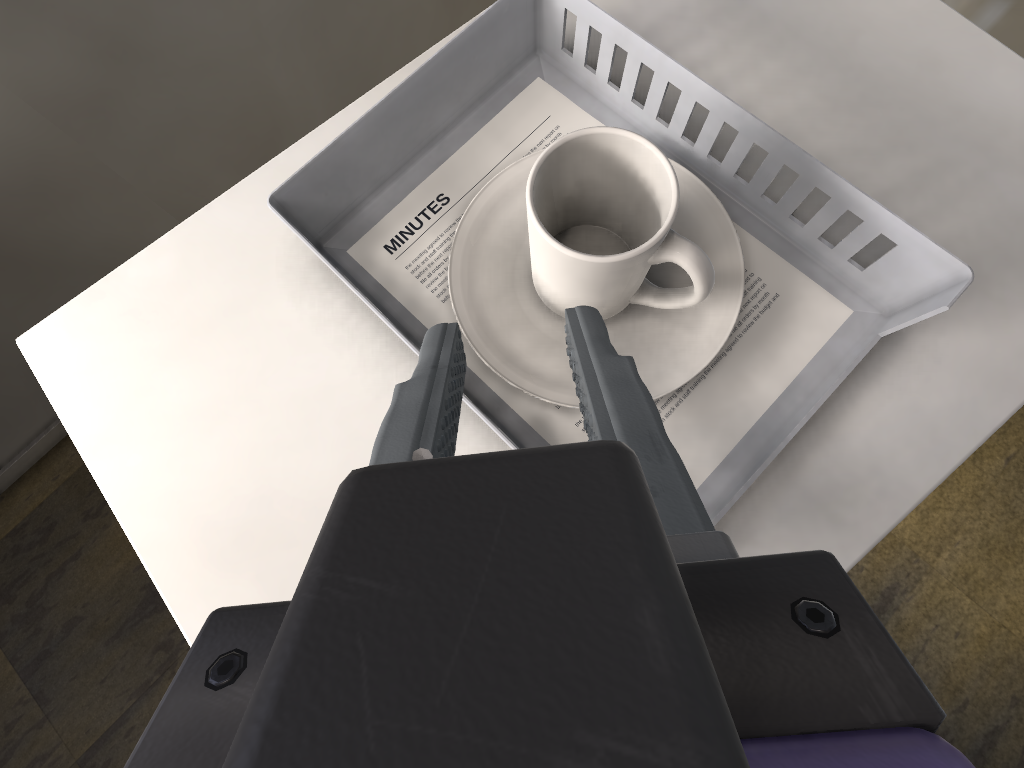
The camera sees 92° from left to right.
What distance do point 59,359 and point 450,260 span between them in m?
0.304

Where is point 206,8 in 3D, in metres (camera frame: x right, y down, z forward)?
(-0.504, -0.619, 0.810)

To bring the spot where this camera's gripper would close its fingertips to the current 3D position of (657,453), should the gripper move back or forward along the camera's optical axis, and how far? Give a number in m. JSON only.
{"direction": "back", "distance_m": 0.073}

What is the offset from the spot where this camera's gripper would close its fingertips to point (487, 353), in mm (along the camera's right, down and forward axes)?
(-17, -4, 157)

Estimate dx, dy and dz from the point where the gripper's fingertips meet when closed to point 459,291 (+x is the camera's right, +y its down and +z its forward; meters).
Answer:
(-0.037, -0.048, 0.169)

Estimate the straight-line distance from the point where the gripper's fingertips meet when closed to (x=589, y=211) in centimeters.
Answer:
20.0

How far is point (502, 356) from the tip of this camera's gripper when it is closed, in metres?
0.160

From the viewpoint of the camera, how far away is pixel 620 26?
330 mm

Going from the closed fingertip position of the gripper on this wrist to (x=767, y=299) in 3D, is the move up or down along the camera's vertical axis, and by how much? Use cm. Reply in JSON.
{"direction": "up", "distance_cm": 4.3}

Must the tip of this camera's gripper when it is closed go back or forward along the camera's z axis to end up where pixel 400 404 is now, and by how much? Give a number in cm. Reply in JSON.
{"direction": "back", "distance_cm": 4.5}

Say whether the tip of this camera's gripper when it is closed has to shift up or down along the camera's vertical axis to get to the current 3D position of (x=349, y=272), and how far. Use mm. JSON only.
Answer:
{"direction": "up", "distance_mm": 67}

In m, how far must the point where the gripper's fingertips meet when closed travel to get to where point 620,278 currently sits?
0.124

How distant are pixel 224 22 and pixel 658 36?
2.708 feet

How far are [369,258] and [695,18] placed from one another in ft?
1.096

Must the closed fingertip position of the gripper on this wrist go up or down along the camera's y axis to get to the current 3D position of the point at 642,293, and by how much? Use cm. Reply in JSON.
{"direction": "up", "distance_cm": 4.2}

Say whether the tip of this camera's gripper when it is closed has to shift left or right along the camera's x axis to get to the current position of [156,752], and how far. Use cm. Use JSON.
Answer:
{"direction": "left", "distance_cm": 3.7}

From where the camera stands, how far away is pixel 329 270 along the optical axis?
14.62 inches

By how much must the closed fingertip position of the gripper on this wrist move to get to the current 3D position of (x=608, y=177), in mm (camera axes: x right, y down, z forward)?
(58, -109, 130)

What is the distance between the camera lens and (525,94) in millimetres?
393

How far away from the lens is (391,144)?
0.357 m
